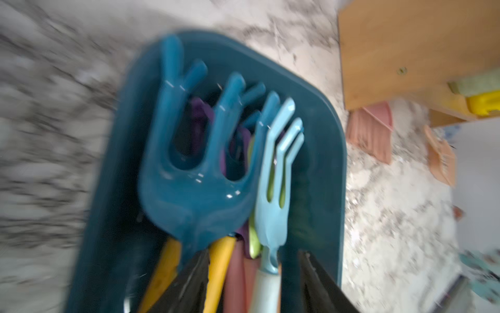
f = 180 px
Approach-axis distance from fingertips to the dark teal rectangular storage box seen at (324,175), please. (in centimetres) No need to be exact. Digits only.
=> 8
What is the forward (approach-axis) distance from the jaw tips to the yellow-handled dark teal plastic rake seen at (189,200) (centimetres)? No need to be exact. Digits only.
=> 2
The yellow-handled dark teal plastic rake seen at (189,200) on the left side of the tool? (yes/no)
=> Yes
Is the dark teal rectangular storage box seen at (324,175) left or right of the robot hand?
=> right
